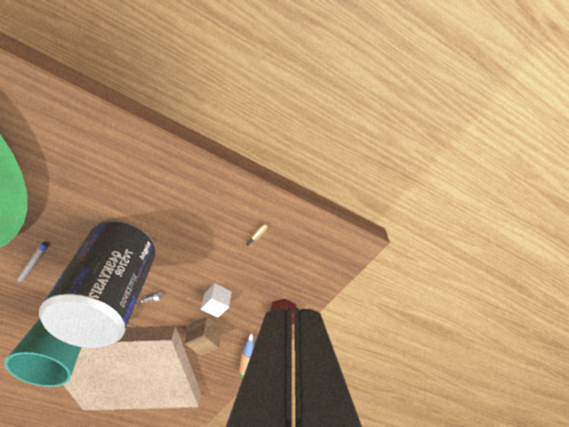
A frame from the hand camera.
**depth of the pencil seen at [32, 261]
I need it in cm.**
Approximately 43.0 centimetres.

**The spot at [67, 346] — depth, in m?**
Approximately 0.415 metres.

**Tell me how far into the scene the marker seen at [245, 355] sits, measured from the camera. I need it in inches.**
Approximately 20.6 inches.

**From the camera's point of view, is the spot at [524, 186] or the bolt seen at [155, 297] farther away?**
The spot at [524, 186].

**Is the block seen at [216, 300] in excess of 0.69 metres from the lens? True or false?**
False.

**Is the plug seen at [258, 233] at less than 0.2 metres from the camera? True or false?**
False.

